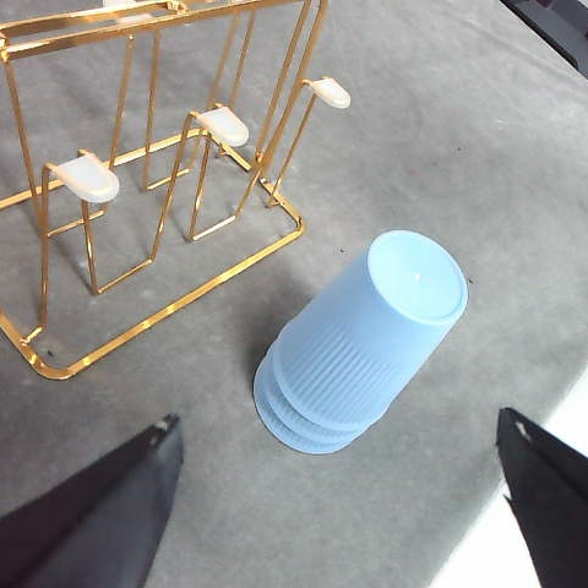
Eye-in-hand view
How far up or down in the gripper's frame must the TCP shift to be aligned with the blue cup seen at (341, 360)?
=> 2.5 in down
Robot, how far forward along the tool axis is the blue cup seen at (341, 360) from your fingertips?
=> 6.1 in
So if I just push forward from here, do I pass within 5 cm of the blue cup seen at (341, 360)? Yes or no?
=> No
